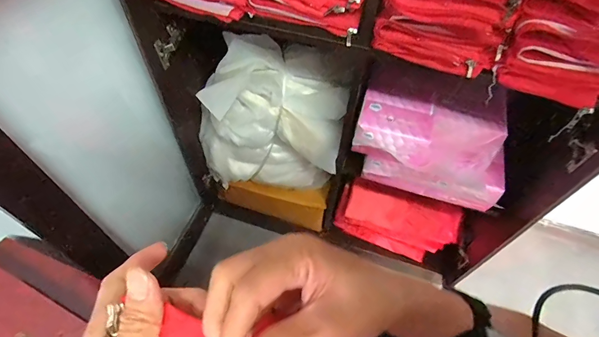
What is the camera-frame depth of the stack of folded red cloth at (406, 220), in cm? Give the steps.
Opposite edges: (338, 204), (458, 239)
Physical size across the view ≈ 38.4 cm
Size in the image = √((458 - 338)² + (239 - 204)²) = 125 px
Focal length ≈ 350 px
Distance = focal length × physical size / size in the image = 350 × 38.4 / 125 = 107.5 cm
